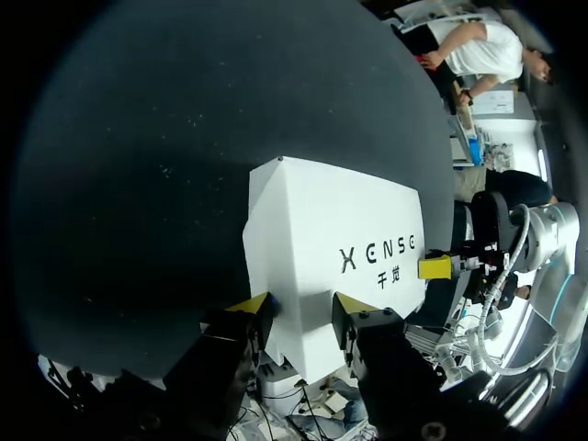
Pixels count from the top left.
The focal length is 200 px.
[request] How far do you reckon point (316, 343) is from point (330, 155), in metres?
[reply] 0.159 m
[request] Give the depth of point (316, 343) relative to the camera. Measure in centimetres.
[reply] 10.6 cm
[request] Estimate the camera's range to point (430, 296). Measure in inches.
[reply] 36.5 in
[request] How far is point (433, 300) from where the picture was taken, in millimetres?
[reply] 906 mm
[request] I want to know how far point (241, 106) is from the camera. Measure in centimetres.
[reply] 12.2 cm
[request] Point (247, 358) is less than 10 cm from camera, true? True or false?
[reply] true
